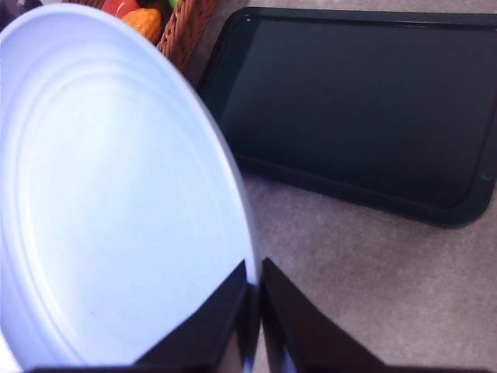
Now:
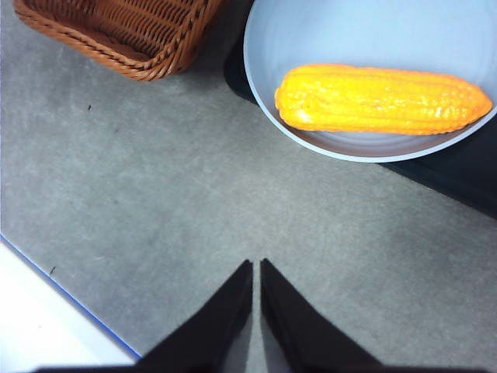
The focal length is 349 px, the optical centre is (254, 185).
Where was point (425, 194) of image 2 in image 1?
[365, 214]
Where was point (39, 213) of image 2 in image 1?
hidden
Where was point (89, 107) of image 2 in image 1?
hidden
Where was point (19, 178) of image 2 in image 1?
hidden
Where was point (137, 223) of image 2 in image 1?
hidden
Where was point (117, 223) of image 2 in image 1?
hidden
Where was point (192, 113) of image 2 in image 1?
hidden
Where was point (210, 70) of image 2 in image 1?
hidden
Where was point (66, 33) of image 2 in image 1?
hidden
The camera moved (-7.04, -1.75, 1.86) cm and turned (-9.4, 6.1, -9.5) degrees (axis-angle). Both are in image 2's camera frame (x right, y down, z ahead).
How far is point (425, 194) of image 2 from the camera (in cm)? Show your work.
Same point in image 1: (365, 214)
Lens distortion: small
With the camera's turn undone = (365, 214) rotated by (9.4, -6.1, 9.5) degrees = (324, 171)
Shift in x = 324 - 425 = -101 px
Pixels from centre = 324 - 254 = 70 px
Depth = (focal length × move right - pixels from centre × move ahead) / shift = (349 × (-7.04) - 70 × 1.86) / (-101) = (-2456.96 - 130.2) / (-101) = -2587.16 / (-101) = 25.6 cm
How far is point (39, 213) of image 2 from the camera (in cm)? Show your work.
Same point in image 1: hidden, so can't triangulate
Depth ≈ 34.6 cm
